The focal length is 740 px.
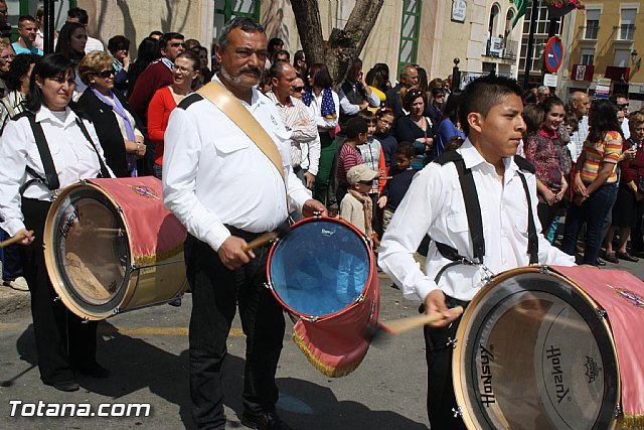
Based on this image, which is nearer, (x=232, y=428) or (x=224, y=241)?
(x=224, y=241)

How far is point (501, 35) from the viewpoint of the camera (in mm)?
28516

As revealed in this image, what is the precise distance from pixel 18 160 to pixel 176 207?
1218mm

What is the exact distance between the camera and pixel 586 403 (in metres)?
2.59

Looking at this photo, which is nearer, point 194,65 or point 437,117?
point 194,65

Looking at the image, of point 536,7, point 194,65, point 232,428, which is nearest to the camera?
point 232,428

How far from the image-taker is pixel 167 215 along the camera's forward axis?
3.95 meters

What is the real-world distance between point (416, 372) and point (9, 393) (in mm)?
2520

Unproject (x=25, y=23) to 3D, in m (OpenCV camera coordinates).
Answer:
(-3.38, -2.18, 8.47)

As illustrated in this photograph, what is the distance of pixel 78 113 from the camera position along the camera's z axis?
438cm

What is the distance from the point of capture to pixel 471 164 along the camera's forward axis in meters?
3.05

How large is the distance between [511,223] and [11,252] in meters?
4.29

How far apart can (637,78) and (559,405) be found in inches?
2012

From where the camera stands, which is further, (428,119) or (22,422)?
(428,119)

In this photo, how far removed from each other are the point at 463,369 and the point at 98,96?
3778 millimetres

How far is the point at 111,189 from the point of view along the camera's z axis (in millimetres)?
3867

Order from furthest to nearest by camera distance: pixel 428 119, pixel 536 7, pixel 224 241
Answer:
pixel 536 7, pixel 428 119, pixel 224 241

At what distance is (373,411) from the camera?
14.2 ft

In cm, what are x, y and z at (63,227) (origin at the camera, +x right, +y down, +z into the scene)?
(-141, 7, 406)

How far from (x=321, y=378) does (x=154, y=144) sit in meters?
3.38

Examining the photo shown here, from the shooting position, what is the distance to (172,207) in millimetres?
3473

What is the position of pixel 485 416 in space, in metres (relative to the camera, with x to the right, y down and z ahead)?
(0.63, 0.77, 2.84)

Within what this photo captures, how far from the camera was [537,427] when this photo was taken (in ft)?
9.21
